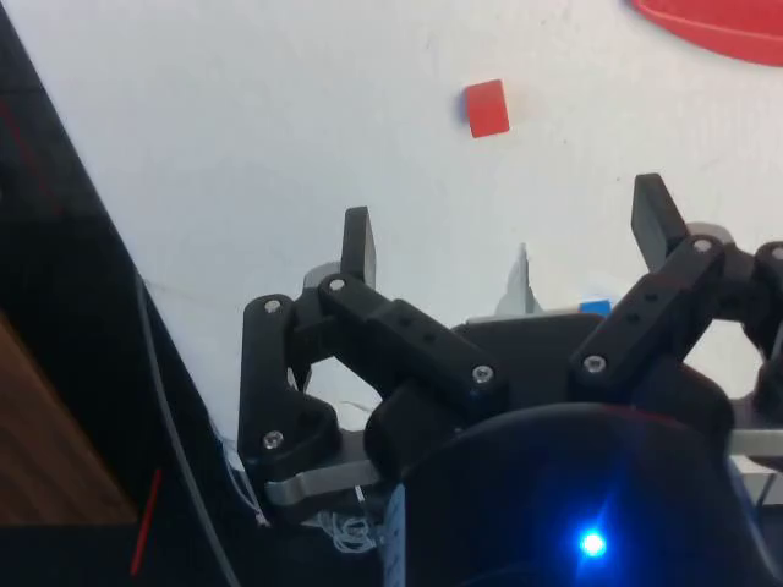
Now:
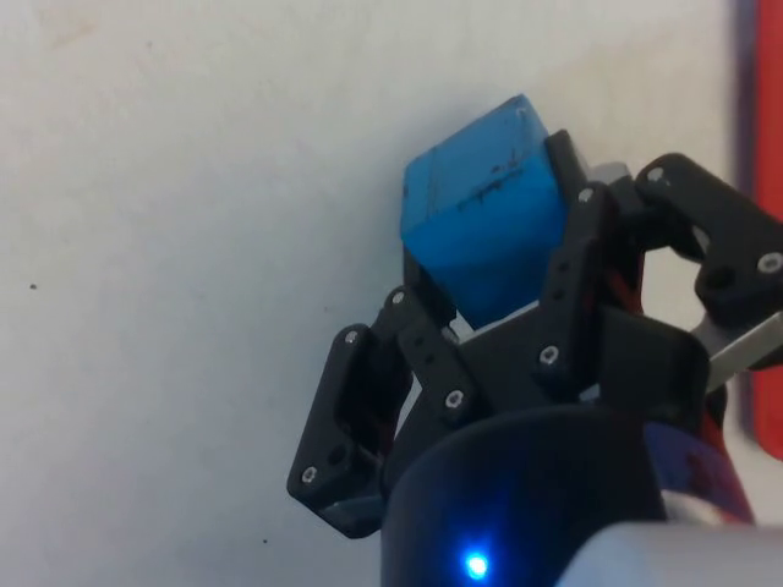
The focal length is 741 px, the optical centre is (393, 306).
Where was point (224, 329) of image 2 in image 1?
out of view
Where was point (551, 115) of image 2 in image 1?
out of view
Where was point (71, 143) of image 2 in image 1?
out of view
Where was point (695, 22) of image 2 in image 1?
out of view
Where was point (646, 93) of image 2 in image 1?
out of view
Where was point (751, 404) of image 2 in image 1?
out of view
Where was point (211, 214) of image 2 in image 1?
out of view
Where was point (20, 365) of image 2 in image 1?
out of view
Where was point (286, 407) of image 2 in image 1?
out of view
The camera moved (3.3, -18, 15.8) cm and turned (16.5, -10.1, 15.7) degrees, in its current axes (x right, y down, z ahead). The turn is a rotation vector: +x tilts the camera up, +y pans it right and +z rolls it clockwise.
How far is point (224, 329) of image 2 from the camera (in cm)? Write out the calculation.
Same point in image 1: out of view, so can't triangulate
Depth by eye ≈ 35.0 cm
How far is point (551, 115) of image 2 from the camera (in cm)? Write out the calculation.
Same point in image 1: out of view, so can't triangulate
Depth by eye ≈ 29.8 cm
